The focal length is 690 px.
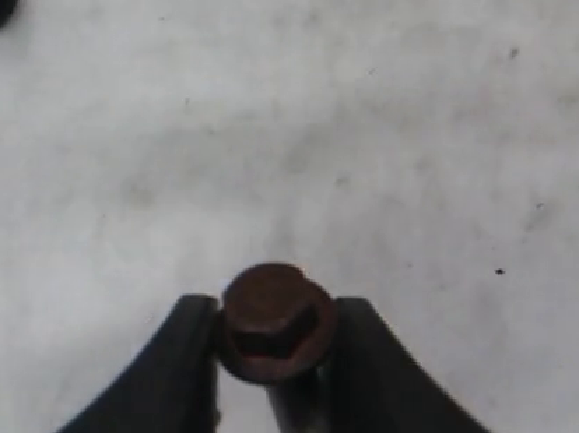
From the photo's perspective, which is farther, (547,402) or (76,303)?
(547,402)

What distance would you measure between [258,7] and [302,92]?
30 millimetres

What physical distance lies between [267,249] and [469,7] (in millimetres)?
101

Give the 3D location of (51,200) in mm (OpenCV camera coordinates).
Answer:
(-68, -5, 196)

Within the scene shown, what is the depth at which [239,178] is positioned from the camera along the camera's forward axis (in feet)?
0.68

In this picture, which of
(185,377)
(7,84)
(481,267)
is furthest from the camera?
(481,267)

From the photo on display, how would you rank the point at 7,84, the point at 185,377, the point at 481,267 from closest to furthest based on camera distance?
the point at 185,377
the point at 7,84
the point at 481,267

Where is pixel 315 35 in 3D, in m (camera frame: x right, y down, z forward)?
(0.008, -0.056, 0.211)

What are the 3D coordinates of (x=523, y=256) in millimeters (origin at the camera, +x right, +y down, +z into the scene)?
(73, 12, 221)

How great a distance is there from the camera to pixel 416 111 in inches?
8.52

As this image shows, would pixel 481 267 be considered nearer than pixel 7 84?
No

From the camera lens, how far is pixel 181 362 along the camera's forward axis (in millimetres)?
92

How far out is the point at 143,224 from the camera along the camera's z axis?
201mm

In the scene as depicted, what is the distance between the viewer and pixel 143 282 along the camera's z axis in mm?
200

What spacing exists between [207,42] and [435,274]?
0.326ft

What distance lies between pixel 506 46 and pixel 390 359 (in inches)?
6.20

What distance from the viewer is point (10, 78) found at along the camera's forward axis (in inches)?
7.69

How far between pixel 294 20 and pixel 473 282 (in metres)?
0.10

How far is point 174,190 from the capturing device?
0.20m

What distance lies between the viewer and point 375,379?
9.0 cm

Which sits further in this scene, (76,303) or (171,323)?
(76,303)

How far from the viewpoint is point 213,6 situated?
20.6cm

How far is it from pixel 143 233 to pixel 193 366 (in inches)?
4.49
